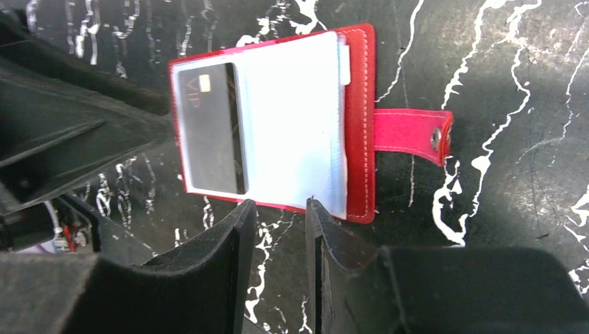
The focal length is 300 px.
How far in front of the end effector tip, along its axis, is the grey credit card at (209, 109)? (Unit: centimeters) 8.4 centimeters
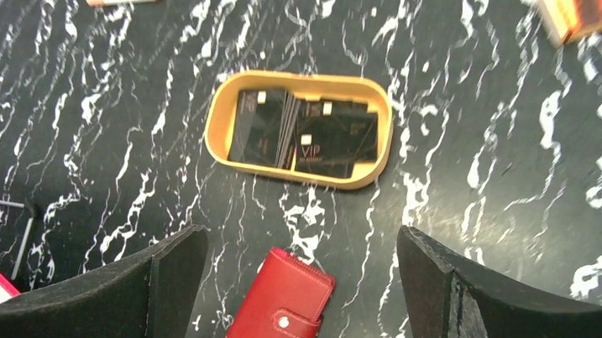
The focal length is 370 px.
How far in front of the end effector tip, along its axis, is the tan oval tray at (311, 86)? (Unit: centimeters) 24.7 centimeters
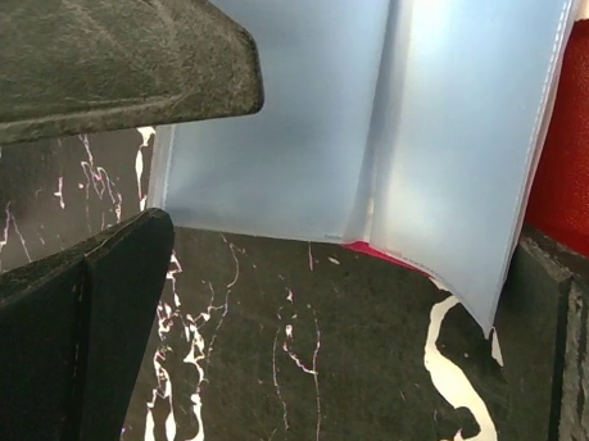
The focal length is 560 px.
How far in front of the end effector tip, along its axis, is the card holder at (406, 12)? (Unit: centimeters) 3.2 centimeters
